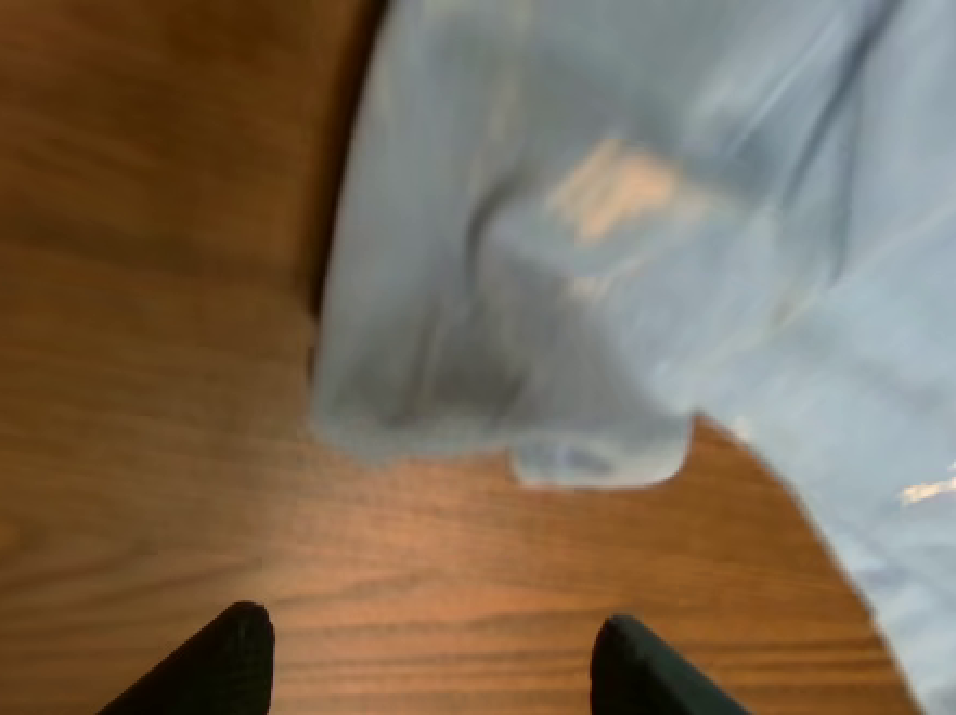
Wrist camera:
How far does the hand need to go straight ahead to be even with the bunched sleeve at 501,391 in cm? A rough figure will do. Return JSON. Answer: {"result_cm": 9}
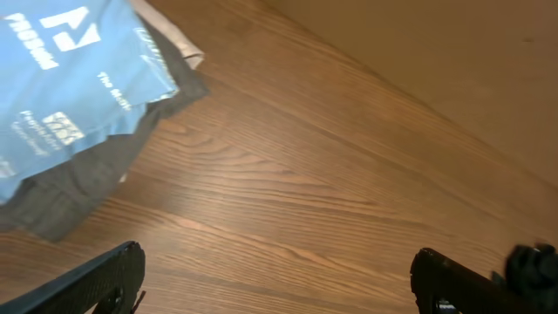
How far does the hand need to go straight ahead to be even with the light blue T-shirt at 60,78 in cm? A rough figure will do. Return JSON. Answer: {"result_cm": 21}
